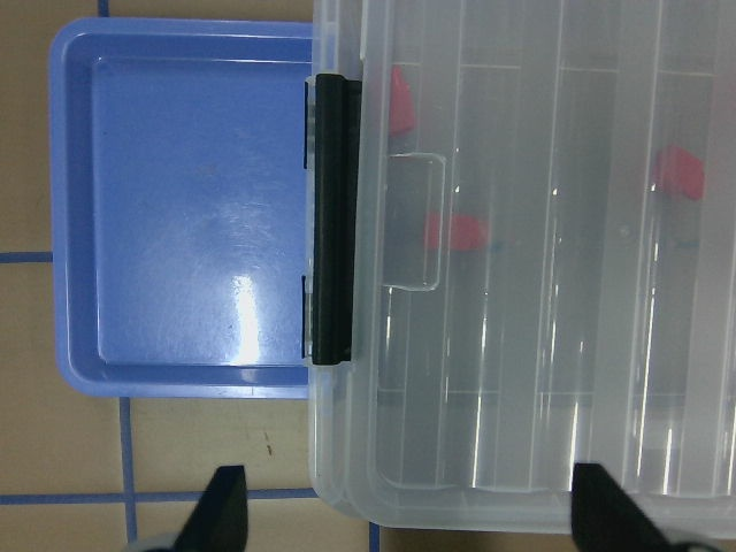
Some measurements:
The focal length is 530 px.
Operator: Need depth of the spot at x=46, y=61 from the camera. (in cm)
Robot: It's roughly 48.1 cm from the lens.
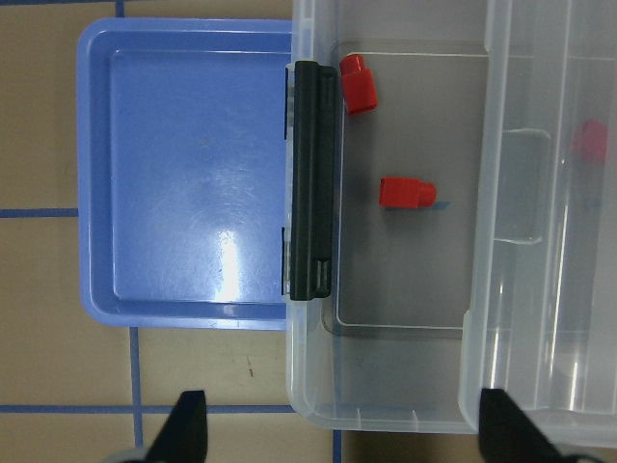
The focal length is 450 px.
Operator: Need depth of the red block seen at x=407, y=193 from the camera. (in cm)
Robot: It's roughly 46.7 cm from the lens.
